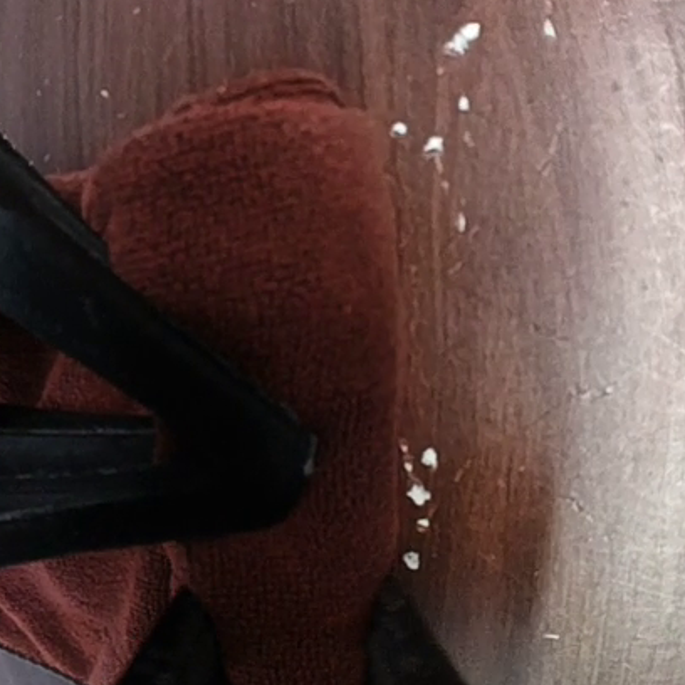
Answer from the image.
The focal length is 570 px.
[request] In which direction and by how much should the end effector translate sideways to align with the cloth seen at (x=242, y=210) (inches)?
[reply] left: 0.3
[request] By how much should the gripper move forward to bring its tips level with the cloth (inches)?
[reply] 0.4
